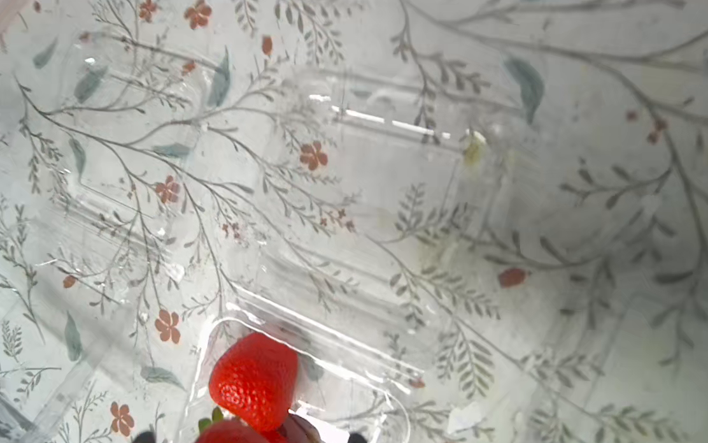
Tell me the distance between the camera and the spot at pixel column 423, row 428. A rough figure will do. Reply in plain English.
The z-distance from the camera to the spot at pixel column 423, row 428 is 0.21 meters.
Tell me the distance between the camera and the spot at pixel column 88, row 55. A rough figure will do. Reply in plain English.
The z-distance from the camera to the spot at pixel column 88, row 55 is 0.24 meters.
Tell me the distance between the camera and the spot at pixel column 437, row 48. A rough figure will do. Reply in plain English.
The z-distance from the camera to the spot at pixel column 437, row 48 is 0.21 meters.
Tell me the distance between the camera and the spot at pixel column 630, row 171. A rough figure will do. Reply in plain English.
The z-distance from the camera to the spot at pixel column 630, row 171 is 0.20 meters.
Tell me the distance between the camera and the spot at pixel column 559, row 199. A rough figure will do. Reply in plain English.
The z-distance from the camera to the spot at pixel column 559, row 199 is 0.20 meters.
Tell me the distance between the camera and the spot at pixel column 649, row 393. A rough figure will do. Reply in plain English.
The z-distance from the camera to the spot at pixel column 649, row 393 is 0.20 meters.
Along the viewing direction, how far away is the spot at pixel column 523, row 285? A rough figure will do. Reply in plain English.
The camera sees the spot at pixel column 523, row 285 at a depth of 0.20 meters.
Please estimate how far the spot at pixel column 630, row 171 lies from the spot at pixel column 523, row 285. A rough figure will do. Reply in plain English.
A string stretched from the spot at pixel column 630, row 171 to the spot at pixel column 523, row 285 would measure 0.06 meters.
